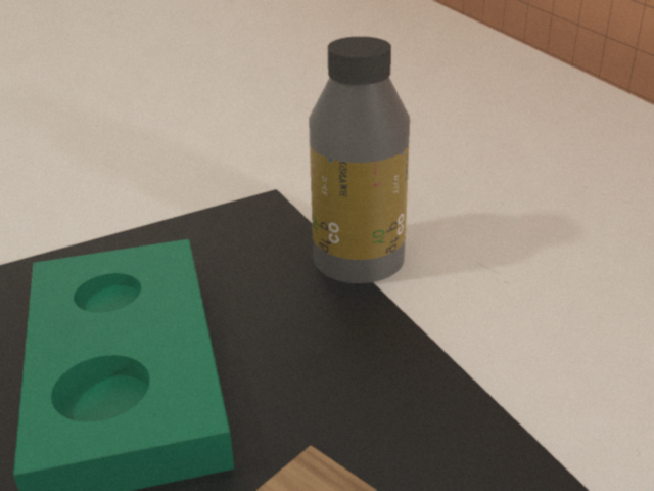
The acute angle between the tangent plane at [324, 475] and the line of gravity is 90°.
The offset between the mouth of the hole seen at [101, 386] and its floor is 11 mm.
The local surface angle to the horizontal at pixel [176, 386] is 0°.
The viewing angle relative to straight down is 57°.
